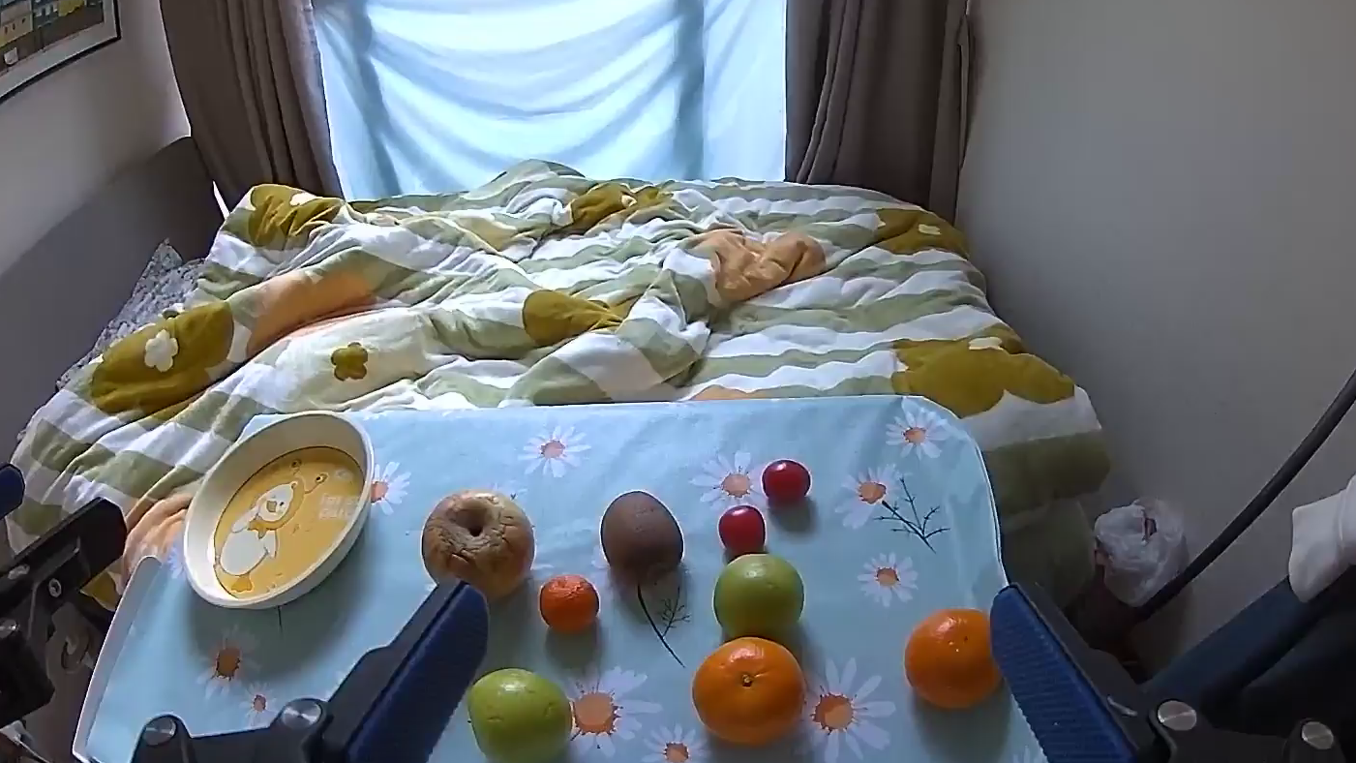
The photo places the flowered quilt at x=349, y=279 at a depth of 0.875 metres.
From the image, the width of the kiwi at x=640, y=536 is estimated at 0.049 metres.
